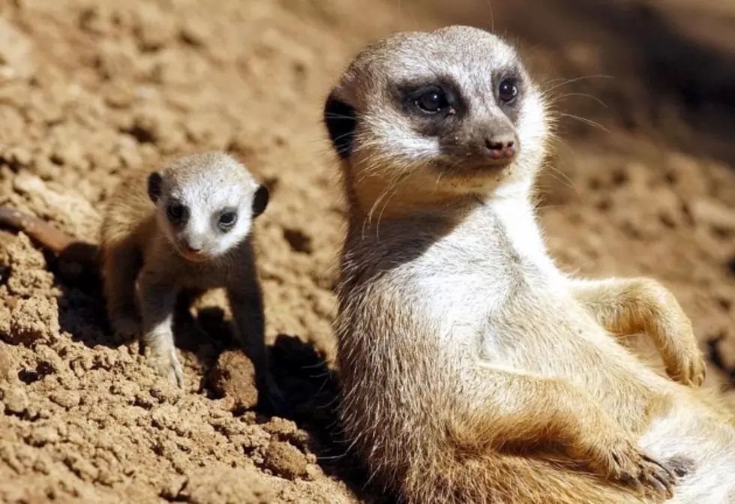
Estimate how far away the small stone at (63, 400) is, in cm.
401.2
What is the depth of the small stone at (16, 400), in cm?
382.2
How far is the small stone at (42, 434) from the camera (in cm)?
367.4
